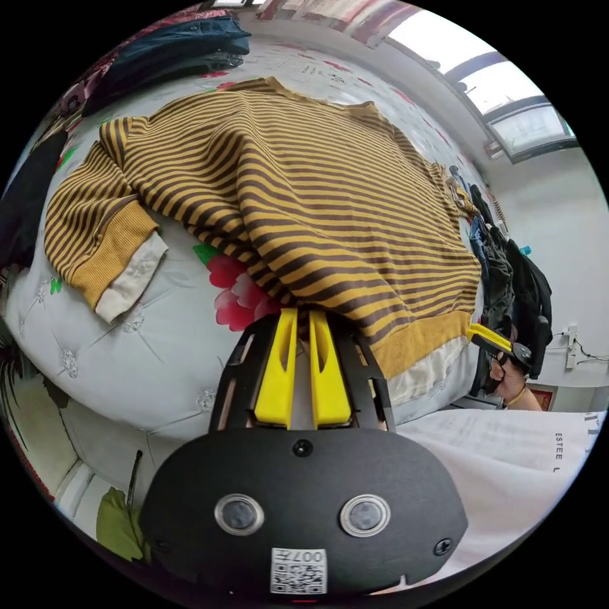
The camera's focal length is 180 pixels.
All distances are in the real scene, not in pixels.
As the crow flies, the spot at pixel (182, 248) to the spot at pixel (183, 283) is 3.3 centimetres.
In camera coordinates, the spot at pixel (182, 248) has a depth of 13.5 centimetres.
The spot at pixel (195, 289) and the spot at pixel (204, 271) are 1.8 centimetres apart.
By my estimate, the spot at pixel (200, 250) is 14.2 centimetres from the camera.
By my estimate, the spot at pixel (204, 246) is 14.3 centimetres from the camera.
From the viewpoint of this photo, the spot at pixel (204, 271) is 14.3 centimetres away.
